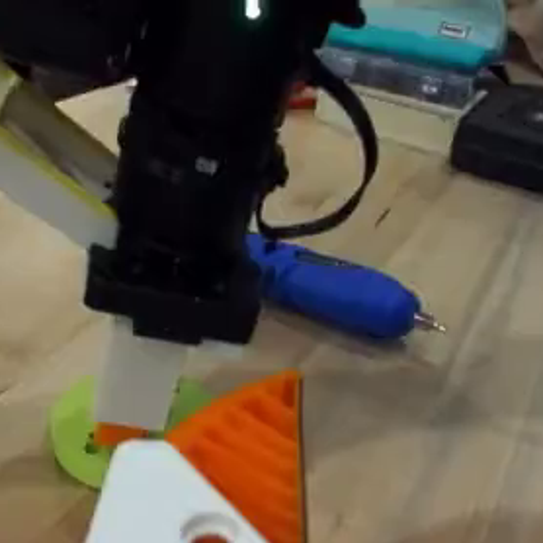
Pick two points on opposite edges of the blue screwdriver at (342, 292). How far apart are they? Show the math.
Real span ≈ 4.6 cm
Endpoints: (333, 325), (352, 264)
Span in the image = √((352 - 333)² + (325 - 264)²) = 64 px
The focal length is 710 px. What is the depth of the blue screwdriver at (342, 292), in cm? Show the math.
Distance from the camera = focal length · real span / span in the image = 710 · 4.6 / 64 = 51.0 cm
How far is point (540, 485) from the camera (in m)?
0.407
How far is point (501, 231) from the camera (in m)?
0.695
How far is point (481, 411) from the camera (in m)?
0.457
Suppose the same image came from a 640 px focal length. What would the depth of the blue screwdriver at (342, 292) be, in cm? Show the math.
Distance from the camera = focal length · real span / span in the image = 640 · 4.6 / 64 = 46.0 cm
